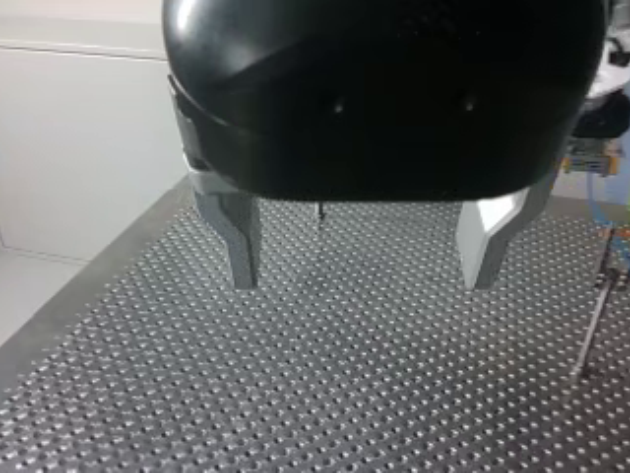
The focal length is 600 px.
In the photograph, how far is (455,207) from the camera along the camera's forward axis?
907 millimetres

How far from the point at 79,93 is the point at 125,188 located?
0.278 m

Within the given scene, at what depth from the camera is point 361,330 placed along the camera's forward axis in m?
0.663

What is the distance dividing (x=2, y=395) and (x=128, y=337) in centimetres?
13.0

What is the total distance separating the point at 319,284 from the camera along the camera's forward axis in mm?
736

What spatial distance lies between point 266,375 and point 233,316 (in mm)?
104

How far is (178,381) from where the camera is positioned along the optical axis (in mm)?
592

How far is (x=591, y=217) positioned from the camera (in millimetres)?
884

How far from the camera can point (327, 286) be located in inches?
28.86

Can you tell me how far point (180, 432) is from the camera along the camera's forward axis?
0.537 metres

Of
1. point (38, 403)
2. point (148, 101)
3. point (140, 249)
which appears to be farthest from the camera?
point (148, 101)

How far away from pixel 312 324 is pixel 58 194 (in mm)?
1359

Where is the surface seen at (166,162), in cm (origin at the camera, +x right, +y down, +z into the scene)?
(-40.2, -19.9, 162.5)

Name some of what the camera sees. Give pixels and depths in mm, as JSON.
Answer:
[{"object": "post", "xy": [593, 322], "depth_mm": 575}, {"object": "white cabinet", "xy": [60, 148], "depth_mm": 1685}]

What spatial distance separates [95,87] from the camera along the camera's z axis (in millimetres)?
1556

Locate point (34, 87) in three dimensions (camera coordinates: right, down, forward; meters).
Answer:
(-0.740, -0.392, 1.599)

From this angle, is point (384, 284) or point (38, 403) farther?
point (384, 284)

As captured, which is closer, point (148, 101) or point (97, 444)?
point (97, 444)
